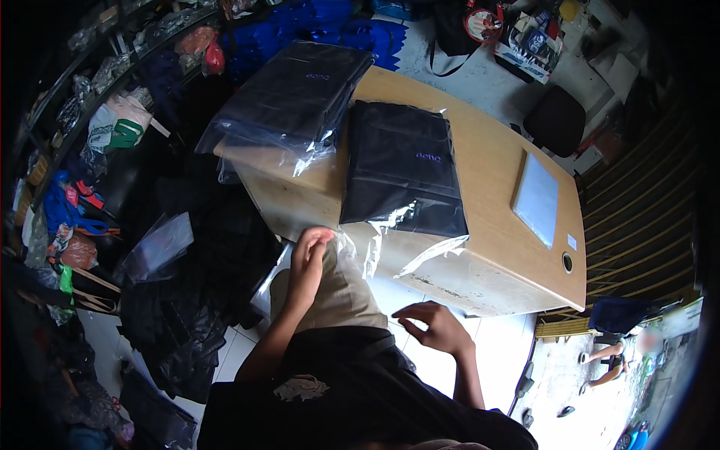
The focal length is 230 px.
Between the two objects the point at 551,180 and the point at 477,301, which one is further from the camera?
the point at 477,301

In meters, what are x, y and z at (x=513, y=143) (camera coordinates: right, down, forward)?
(0.549, -0.326, 0.630)

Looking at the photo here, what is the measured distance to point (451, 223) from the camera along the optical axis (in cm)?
43.6

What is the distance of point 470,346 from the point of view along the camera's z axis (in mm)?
345

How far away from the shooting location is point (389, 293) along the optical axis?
3.904 feet

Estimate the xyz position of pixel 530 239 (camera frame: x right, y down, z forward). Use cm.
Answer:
(47.2, 0.9, 50.0)

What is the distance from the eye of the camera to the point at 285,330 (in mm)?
350

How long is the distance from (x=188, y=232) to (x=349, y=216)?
2.888 ft

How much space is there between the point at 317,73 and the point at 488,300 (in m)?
0.94

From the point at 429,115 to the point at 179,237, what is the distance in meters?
1.10

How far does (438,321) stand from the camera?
0.34 m

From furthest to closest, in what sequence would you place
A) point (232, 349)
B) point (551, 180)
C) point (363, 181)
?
point (232, 349) > point (551, 180) > point (363, 181)

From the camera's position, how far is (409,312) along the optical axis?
373mm

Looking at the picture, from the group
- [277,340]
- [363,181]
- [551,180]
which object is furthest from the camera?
[551,180]

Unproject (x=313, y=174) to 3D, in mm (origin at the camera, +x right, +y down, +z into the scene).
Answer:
(-91, -127, 462)

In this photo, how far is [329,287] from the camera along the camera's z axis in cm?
58.3

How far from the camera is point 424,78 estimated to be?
133.0cm

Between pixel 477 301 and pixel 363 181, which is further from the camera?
pixel 477 301

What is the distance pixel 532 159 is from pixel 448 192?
47.4 centimetres

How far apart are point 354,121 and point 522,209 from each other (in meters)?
0.50

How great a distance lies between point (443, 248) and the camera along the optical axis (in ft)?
1.44

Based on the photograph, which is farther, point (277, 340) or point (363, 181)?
point (363, 181)

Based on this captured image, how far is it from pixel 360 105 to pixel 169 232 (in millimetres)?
981
